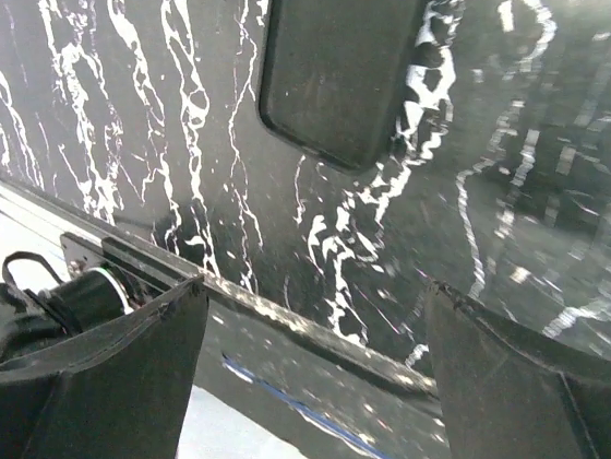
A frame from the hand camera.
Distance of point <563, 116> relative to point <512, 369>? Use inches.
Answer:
5.1 in
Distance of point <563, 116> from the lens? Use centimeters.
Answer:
16.6 cm
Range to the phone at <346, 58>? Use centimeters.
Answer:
20.2 cm
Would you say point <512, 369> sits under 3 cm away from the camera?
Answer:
nope
